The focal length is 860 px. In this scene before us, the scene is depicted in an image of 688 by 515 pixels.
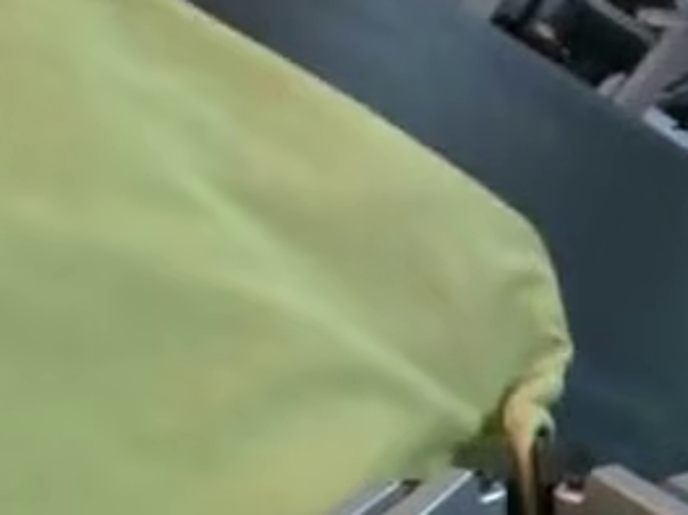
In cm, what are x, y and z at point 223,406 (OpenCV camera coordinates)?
(-2.9, 3.8, 22.5)

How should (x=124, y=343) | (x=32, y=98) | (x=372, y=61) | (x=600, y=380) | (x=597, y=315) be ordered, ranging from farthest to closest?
(x=372, y=61) > (x=597, y=315) > (x=600, y=380) > (x=32, y=98) > (x=124, y=343)

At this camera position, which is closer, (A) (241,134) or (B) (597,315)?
(A) (241,134)

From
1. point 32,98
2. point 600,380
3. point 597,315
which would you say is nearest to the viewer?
point 32,98

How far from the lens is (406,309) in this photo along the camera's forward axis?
9.90 inches

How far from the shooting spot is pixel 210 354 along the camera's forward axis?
0.234 m

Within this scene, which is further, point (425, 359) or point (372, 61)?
point (372, 61)

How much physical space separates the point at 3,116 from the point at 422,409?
14.1 centimetres

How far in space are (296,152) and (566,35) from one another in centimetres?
386.8

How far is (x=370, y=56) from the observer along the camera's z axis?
1.341 feet

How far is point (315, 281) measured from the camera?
25.2 centimetres

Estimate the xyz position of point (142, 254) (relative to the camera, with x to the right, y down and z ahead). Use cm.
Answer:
(-5.3, -0.1, 24.3)

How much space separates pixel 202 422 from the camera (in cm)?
22.0

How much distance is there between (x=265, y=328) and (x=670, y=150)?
417mm

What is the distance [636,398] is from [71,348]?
195 mm

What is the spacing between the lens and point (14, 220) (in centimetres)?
23.8

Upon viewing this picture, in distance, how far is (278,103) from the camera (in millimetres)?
267

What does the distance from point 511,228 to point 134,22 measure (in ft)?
0.434

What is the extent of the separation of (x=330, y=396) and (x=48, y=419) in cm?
6.9

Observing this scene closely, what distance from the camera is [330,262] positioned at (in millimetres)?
254

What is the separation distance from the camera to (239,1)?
376mm

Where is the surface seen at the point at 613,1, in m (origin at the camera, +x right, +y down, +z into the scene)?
(1.247, -1.190, 3.831)

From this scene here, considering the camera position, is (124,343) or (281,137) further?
(281,137)
